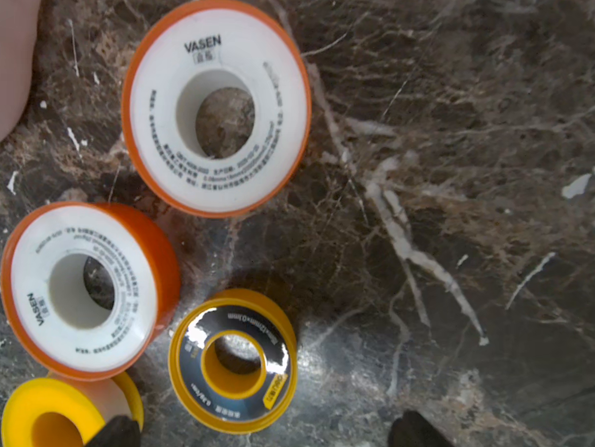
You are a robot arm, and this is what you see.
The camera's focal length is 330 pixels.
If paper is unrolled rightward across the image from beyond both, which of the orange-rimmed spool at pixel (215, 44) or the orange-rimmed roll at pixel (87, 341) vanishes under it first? the orange-rimmed roll
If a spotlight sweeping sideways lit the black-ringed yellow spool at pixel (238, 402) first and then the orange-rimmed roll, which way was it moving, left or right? left
